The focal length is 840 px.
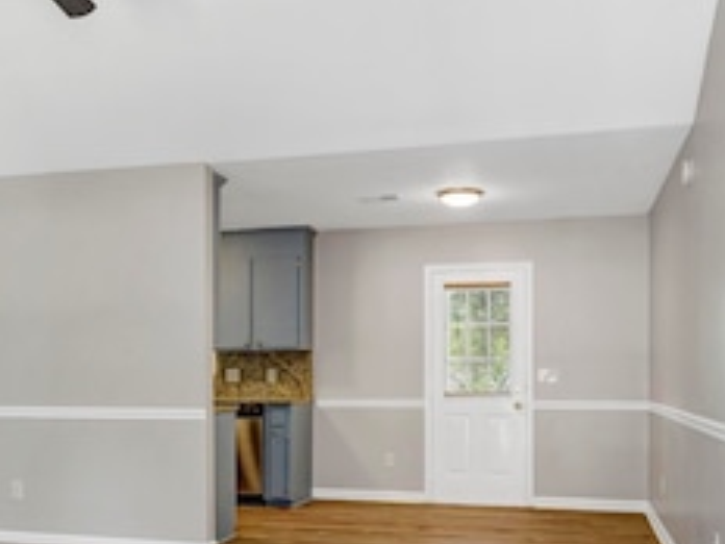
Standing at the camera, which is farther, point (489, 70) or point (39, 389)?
point (39, 389)

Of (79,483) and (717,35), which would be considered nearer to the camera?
(717,35)

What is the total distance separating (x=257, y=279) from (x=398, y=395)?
1563 millimetres

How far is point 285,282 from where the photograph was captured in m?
7.08

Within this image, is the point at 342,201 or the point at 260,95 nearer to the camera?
the point at 260,95

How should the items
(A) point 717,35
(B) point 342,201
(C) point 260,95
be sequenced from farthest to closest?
(B) point 342,201, (C) point 260,95, (A) point 717,35

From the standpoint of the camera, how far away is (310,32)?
13.5 ft

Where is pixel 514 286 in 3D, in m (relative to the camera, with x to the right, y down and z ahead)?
(1.23, 0.17, 7.19)

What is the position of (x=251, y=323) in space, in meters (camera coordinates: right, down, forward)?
(-0.97, 0.47, 7.11)

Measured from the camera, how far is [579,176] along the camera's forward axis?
561 cm

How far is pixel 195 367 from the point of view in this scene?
4922 millimetres

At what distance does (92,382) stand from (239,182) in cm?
163

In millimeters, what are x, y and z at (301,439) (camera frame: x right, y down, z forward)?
(-543, 1459, 7068)

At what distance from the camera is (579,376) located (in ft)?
22.8

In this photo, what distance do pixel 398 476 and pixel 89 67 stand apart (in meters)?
4.28

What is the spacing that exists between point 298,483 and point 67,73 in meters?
3.88

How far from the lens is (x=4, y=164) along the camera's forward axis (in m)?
5.22

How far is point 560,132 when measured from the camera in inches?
182

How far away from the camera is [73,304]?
516cm

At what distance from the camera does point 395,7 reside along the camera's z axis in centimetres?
395

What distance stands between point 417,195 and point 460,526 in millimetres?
2359

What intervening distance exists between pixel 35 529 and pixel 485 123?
11.8ft

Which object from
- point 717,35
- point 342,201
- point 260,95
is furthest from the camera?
point 342,201
